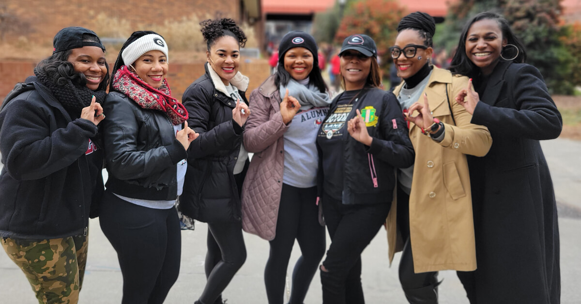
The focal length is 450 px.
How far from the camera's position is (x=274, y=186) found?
9.52 ft

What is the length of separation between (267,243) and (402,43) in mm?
2665

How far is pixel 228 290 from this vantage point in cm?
379

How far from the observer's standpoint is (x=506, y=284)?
8.41ft

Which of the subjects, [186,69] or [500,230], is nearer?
[500,230]

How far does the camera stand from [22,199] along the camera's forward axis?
7.02ft

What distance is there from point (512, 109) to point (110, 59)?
7.31 meters

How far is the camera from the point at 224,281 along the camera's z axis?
10.1 feet

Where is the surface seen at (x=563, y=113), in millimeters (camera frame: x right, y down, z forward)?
(7846, -1105, 12875)

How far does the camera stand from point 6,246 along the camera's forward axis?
220 cm

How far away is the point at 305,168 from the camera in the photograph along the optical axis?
2953mm

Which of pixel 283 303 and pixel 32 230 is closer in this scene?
pixel 32 230

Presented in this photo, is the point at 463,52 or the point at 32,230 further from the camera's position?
the point at 463,52

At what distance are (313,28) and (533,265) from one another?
31.8 metres

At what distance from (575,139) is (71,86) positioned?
10661 millimetres

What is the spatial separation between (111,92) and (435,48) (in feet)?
58.2

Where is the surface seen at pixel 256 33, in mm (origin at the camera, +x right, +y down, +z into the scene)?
(-2042, -7185, 27219)

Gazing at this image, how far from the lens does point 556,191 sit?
638cm

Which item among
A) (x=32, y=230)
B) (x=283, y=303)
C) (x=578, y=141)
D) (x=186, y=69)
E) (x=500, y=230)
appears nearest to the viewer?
(x=32, y=230)

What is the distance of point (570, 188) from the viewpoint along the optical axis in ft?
21.3

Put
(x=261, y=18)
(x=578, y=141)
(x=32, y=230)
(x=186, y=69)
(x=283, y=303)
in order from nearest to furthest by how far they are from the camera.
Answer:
(x=32, y=230), (x=283, y=303), (x=186, y=69), (x=578, y=141), (x=261, y=18)

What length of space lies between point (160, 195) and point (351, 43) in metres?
1.52

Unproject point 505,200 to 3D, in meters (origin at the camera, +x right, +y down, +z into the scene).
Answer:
(1.22, 0.27, 2.55)
